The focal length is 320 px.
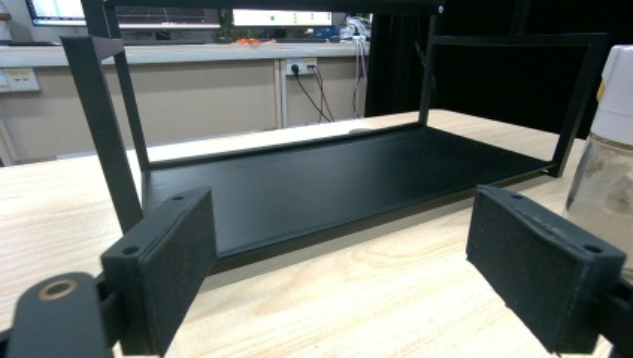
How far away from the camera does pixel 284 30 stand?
1801 mm

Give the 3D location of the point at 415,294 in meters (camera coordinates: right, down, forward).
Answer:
(0.068, 0.077, 0.216)

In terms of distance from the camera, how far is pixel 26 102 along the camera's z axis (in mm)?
1173

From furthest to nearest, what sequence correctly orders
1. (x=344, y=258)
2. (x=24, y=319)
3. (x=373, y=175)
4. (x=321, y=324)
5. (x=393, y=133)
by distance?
1. (x=393, y=133)
2. (x=373, y=175)
3. (x=344, y=258)
4. (x=321, y=324)
5. (x=24, y=319)

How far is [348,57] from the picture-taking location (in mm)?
1670

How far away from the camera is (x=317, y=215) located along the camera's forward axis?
10.98 inches

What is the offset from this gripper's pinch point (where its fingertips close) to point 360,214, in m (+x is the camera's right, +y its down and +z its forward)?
(0.029, 0.023, 0.165)

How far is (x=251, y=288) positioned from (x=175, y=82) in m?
1.333

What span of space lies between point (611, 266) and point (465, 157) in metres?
0.380

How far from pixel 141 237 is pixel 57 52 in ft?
4.884

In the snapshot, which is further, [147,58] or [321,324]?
[147,58]

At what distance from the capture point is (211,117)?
145.9 cm

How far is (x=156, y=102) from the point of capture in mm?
1342

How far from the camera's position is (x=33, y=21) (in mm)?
3439

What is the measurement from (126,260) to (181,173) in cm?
30.3

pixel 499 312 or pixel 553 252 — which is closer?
pixel 553 252

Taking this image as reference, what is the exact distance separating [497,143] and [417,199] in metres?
0.293

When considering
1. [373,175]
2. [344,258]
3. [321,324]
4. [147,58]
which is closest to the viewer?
[321,324]

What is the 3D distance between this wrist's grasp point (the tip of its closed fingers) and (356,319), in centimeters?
11.6

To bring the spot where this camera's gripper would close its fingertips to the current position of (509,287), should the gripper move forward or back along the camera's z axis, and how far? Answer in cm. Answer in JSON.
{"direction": "back", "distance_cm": 3.1}

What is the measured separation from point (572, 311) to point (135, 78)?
1495 mm

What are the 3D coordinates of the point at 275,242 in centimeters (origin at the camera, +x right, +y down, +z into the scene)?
(-2.9, 4.7, 23.8)

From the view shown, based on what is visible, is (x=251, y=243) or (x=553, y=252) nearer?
(x=553, y=252)

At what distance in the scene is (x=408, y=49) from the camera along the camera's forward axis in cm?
133.5

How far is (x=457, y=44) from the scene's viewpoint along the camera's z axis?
0.376m

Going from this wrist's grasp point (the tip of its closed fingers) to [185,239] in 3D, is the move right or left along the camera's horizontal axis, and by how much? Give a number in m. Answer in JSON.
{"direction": "left", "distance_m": 0.042}

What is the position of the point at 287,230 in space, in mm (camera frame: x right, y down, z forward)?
(-21, 41, 257)
